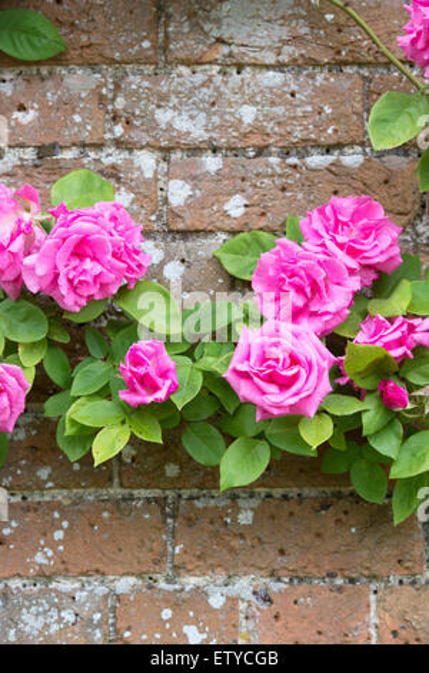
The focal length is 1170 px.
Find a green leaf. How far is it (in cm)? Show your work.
Position in the image: (150, 307)
Edges: (122, 288), (180, 325)
Size in pixels = sqrt((180 - 122)**2 + (325 - 288)**2) = 69 px
Real size ~ 5.9 cm
Depth = focal length * real size / size in pixels = 1170 * 5.9 / 69 = 100.0 cm
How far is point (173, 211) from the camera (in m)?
1.061
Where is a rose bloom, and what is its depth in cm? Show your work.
Position in the image: (87, 255)
Edges: (27, 287), (140, 228)
Size in pixels = sqrt((140 - 27)**2 + (287 - 228)**2) = 127 px
Real size ~ 10.4 cm
Depth = focal length * real size / size in pixels = 1170 * 10.4 / 127 = 95.8 cm
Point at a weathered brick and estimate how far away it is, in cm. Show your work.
Position in the image: (238, 108)
Edges: (115, 110), (361, 108)
Size in pixels = sqrt((361 - 115)**2 + (110 - 108)**2) = 246 px
Real size ~ 22.4 cm
Depth = focal length * real size / size in pixels = 1170 * 22.4 / 246 = 106.5 cm
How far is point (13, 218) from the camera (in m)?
0.980
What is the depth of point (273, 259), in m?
0.973
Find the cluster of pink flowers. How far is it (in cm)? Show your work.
Position in the image: (311, 305)
Edges: (259, 417), (371, 199)
Size in pixels = sqrt((371 - 259)**2 + (417 - 199)**2) = 245 px
Real size ~ 19.9 cm
Depth = focal length * real size / size in pixels = 1170 * 19.9 / 245 = 95.0 cm
